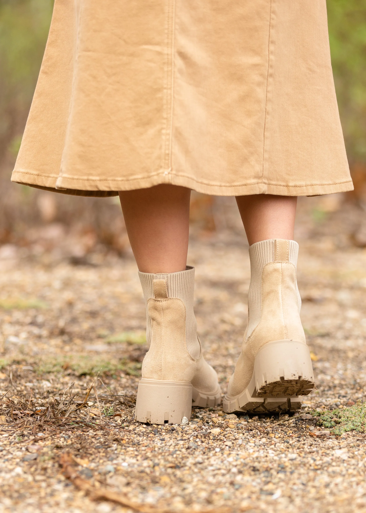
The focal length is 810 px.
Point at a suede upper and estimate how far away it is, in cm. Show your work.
Pixel: (269, 313)
Edges: (240, 393), (289, 242)
Size in pixels = sqrt((289 - 240)^2 + (393 - 242)^2) = 159 px
True size: about 20.0 cm
Depth = focal length * true size / size in pixels = 810 * 20.0 / 159 = 101.9 cm
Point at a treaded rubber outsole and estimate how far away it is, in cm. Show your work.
Pixel: (276, 379)
Edges: (227, 412), (308, 350)
Size in pixels = sqrt((308 - 227)^2 + (412 - 350)^2) = 102 px
True size: about 12.3 cm
Depth = focal length * true size / size in pixels = 810 * 12.3 / 102 = 97.7 cm
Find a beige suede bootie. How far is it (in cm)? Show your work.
Pixel: (271, 336)
Edges: (266, 410), (279, 239)
Size in pixels = sqrt((279 - 266)^2 + (410 - 239)^2) = 171 px
True size: about 21.6 cm
Depth = focal length * true size / size in pixels = 810 * 21.6 / 171 = 102.3 cm
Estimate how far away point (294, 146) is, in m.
1.000
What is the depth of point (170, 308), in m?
1.038
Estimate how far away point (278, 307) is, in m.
1.014
